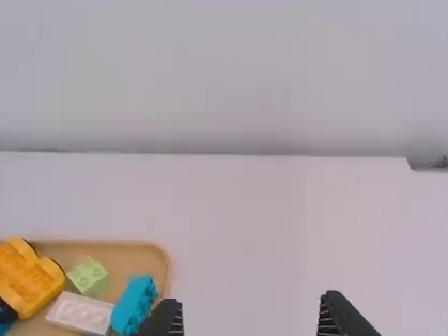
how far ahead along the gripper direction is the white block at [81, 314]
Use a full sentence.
The white block at [81, 314] lies ahead of the gripper tips, along the gripper axis, by 0.231 metres.
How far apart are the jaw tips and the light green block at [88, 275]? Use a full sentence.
The gap between the jaw tips and the light green block at [88, 275] is about 0.386 metres.
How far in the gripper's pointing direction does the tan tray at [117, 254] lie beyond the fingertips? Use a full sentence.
Only counting the approach direction, the tan tray at [117, 254] is forward of the fingertip plane by 0.311 metres.
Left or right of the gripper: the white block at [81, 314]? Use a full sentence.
In the photo, the white block at [81, 314] is found to the left of the gripper.
